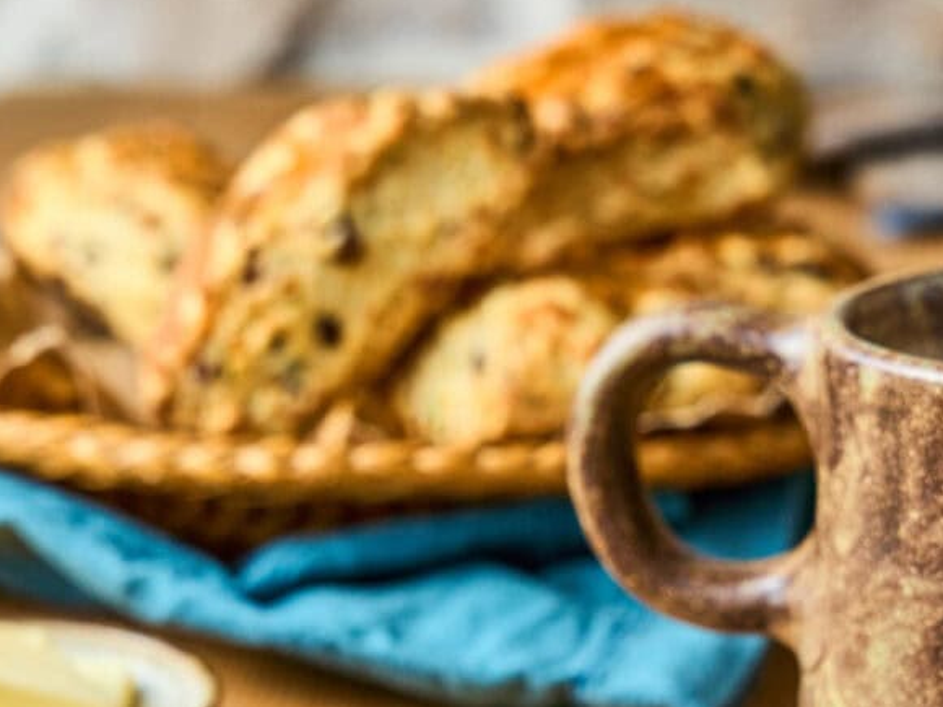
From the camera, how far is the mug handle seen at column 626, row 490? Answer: 71.7 centimeters.
